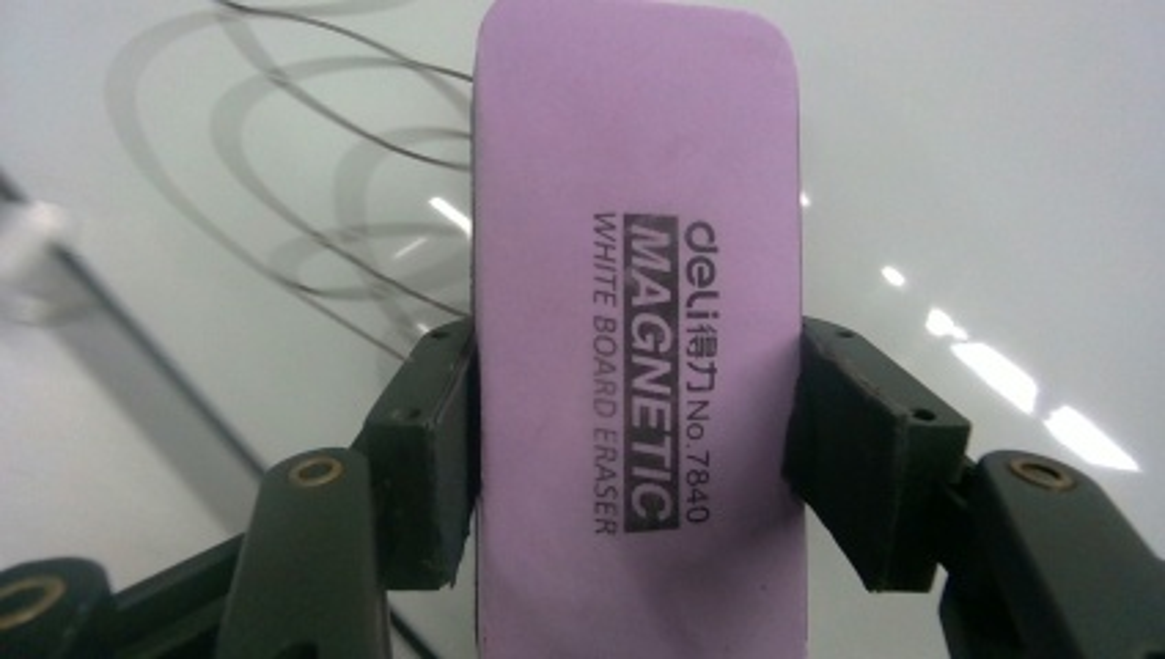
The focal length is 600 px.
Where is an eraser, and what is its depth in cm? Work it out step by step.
Pixel: (636, 182)
Edge pixels: (479, 330), (798, 328)
Span in pixels = √((798 - 479)² + (330 - 328)²) = 319 px
Physical span ≈ 4.6 cm
Depth = focal length · physical span / span in pixels = 600 · 4.6 / 319 = 8.7 cm
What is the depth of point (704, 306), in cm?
8.5
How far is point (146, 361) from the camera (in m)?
0.164
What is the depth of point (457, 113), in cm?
12.9
